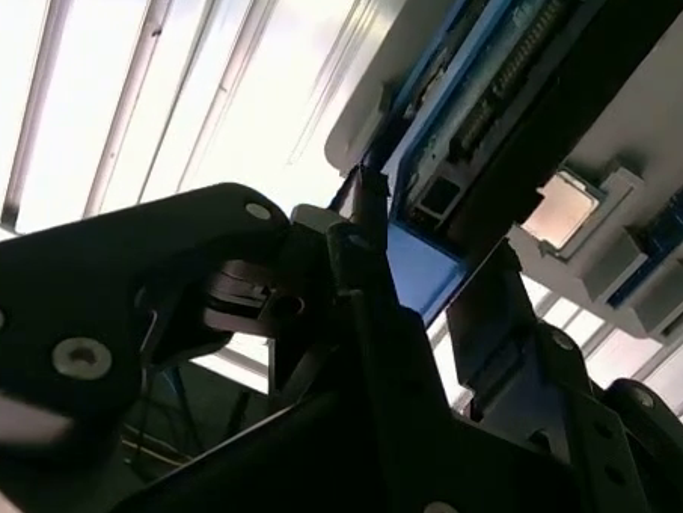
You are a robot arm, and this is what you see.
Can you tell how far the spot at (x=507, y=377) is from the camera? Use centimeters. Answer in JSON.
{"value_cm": 12.0}

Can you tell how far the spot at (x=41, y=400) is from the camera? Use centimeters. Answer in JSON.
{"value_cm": 6.4}

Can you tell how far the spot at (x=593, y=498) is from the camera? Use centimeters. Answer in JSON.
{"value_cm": 7.7}

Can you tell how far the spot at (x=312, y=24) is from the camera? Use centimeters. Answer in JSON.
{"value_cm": 26.6}

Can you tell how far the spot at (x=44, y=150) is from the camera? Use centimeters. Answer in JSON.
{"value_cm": 31.3}

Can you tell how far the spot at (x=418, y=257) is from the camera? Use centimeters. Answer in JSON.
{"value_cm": 13.6}

